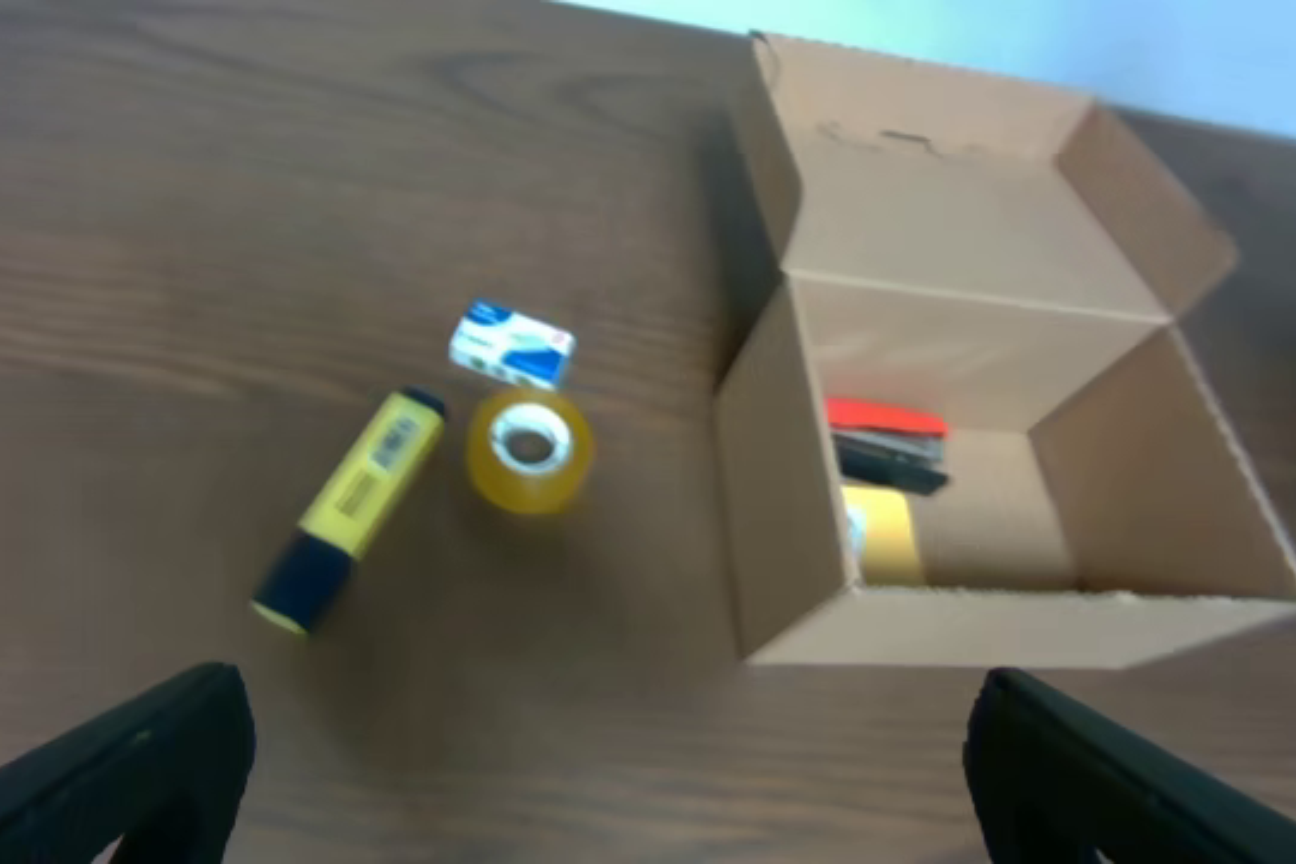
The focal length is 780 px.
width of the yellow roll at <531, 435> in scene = 5.5 centimeters
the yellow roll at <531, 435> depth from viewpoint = 36.4 centimeters
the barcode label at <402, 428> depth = 34.1 centimeters
